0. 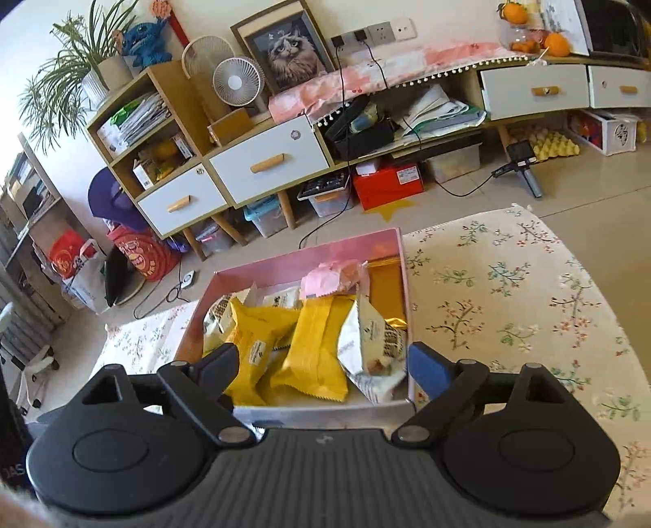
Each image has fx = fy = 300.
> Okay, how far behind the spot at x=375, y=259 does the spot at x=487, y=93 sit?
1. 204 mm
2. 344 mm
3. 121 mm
2. 344 mm
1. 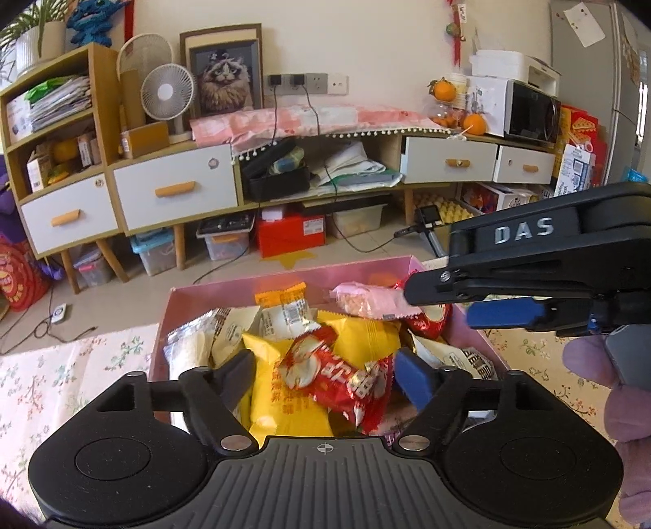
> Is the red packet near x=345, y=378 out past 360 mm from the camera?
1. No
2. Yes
1. No
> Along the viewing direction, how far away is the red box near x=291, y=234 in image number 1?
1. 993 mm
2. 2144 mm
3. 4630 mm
1. 993 mm
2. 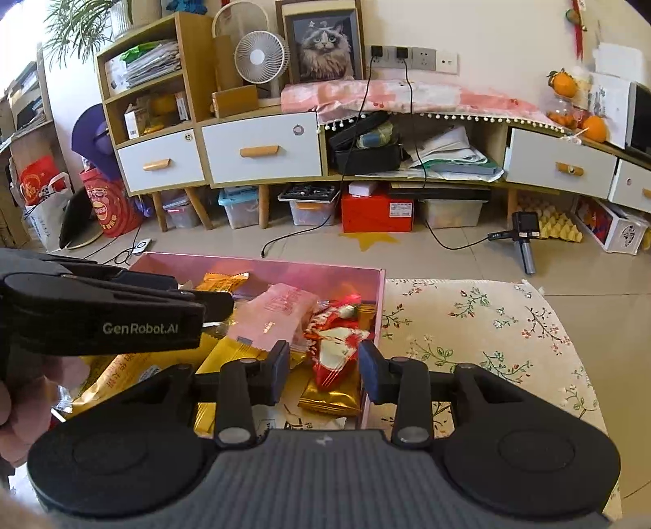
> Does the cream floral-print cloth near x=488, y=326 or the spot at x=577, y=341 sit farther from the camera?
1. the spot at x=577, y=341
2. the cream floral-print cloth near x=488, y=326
1. the spot at x=577, y=341
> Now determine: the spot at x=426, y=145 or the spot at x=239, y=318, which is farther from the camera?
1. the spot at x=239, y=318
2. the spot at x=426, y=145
2. the spot at x=426, y=145
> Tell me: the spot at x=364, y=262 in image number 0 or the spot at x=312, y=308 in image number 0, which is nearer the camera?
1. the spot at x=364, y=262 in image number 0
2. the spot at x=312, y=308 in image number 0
2. the spot at x=312, y=308 in image number 0
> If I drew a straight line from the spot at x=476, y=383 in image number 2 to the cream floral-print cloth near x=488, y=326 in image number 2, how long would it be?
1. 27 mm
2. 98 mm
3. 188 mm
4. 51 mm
3. 188 mm
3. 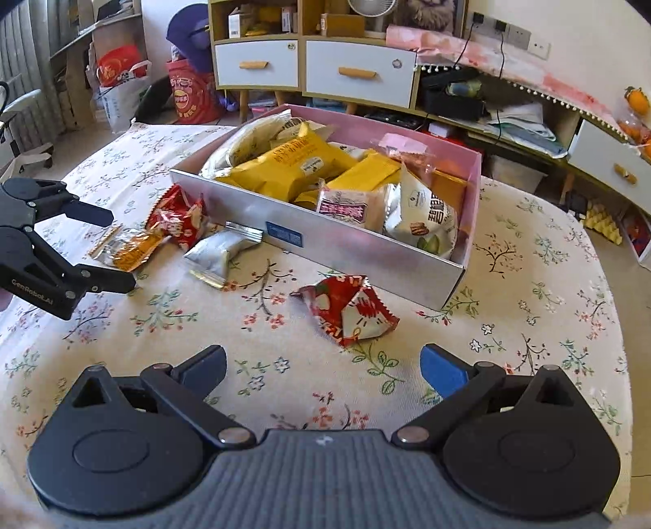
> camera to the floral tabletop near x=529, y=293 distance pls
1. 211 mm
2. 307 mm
1. 211 mm
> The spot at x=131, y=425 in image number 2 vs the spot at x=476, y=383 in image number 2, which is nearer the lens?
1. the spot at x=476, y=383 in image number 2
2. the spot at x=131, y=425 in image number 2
2. the spot at x=131, y=425 in image number 2
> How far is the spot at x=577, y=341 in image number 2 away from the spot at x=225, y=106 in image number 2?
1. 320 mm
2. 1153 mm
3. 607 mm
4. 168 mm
2. 1153 mm
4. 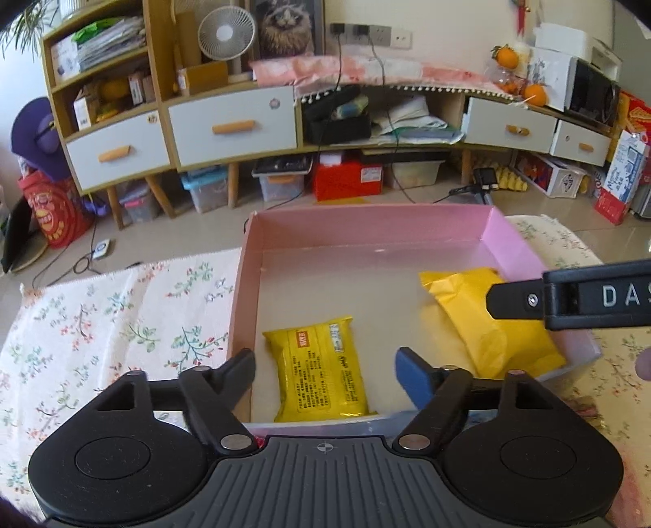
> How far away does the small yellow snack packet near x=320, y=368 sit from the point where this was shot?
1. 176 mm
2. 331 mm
1. 176 mm
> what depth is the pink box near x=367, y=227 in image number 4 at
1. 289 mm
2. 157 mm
1. 289 mm
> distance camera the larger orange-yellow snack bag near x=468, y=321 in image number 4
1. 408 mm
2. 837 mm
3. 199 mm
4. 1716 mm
3. 199 mm
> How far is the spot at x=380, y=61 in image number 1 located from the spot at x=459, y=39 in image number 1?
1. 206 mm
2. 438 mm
2. 438 mm
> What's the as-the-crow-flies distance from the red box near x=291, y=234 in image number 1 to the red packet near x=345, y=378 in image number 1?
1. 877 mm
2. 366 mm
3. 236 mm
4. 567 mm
1. 877 mm
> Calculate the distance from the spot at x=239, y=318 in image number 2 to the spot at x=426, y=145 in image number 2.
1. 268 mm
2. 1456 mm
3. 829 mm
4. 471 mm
3. 829 mm
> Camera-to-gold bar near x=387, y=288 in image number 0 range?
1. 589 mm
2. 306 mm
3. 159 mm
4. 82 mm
2. 306 mm
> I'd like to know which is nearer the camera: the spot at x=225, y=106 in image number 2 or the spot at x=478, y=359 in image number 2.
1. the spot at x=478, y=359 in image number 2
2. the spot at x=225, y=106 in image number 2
1. the spot at x=478, y=359 in image number 2
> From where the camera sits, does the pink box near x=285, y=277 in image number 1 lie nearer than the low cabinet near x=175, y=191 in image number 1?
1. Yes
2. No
1. Yes
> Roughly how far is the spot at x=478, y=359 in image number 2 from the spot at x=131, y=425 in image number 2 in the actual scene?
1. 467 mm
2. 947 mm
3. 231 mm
3. 231 mm
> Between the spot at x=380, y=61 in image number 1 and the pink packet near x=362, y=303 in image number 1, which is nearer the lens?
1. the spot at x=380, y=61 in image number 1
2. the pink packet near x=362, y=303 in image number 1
2. the pink packet near x=362, y=303 in image number 1
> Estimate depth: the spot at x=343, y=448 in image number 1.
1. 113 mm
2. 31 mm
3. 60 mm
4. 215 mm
3. 60 mm
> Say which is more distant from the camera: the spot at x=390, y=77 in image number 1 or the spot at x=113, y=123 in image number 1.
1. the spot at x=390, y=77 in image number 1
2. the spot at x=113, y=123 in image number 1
1. the spot at x=390, y=77 in image number 1
